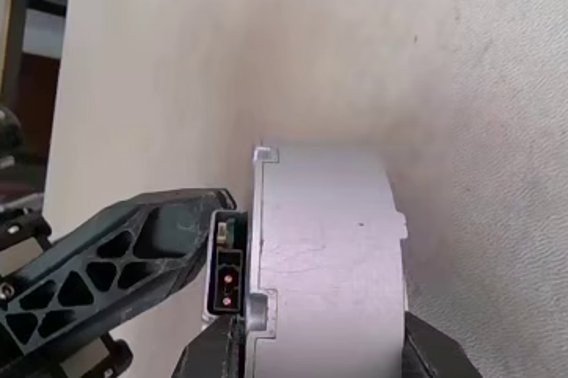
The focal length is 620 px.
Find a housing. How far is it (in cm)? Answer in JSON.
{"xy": [320, 341], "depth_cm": 8.8}
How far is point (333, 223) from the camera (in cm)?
9.7
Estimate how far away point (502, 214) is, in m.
0.134
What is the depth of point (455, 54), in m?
0.151
